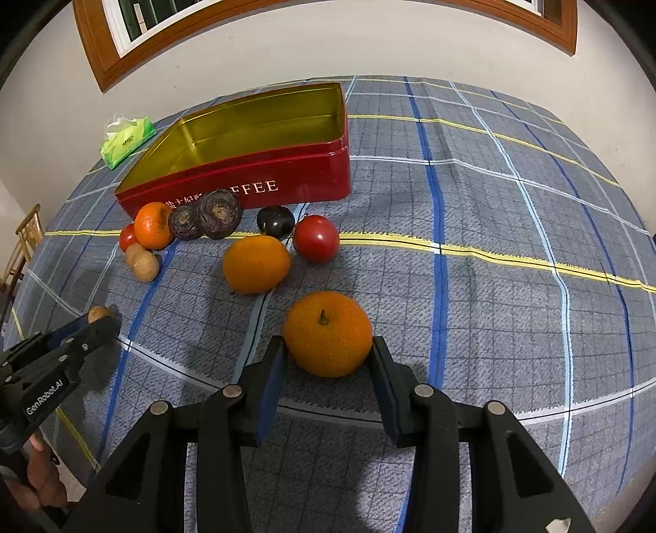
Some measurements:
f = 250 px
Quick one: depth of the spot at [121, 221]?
235 mm
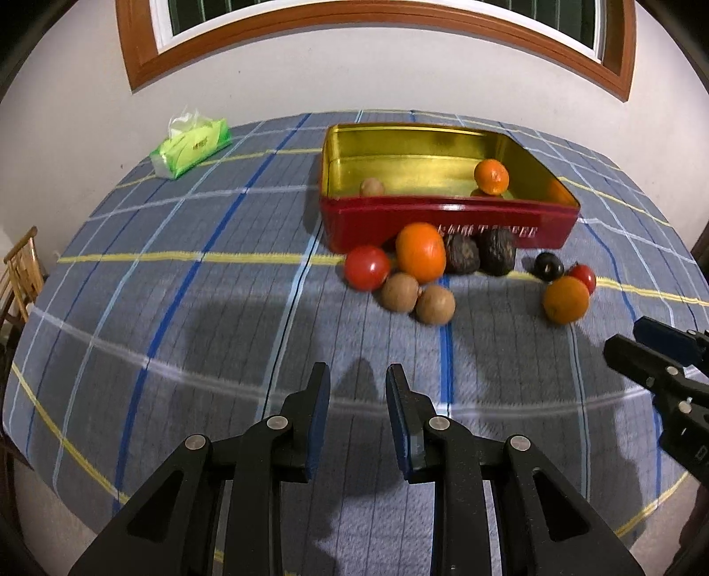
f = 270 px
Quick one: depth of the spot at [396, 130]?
282 mm
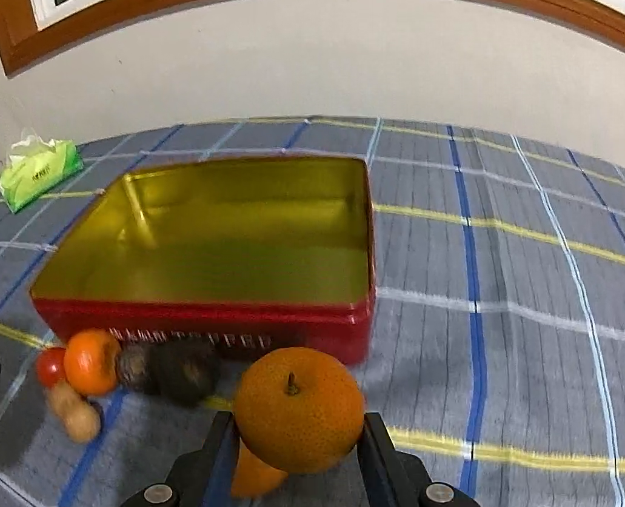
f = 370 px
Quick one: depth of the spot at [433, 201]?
352 mm
